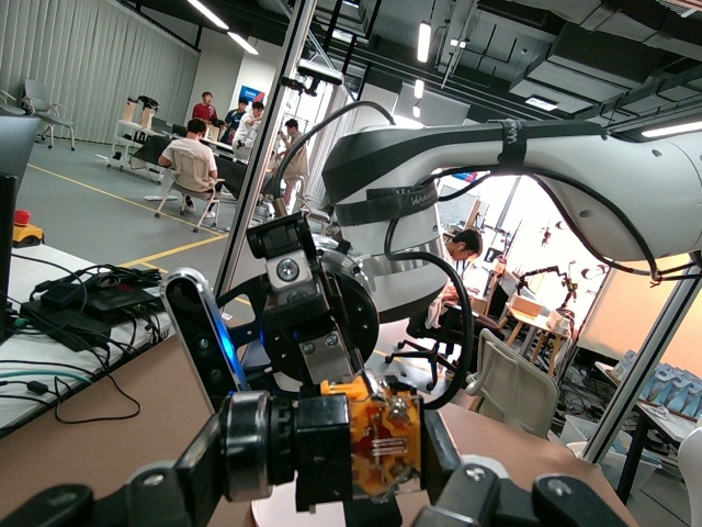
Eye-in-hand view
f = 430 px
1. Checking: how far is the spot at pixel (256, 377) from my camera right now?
28.9cm.
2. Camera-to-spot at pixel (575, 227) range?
40.0cm.
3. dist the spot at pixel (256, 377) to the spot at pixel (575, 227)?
31.8cm.
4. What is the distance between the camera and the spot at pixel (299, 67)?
104.7cm.
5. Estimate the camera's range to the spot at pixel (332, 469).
13.4cm.
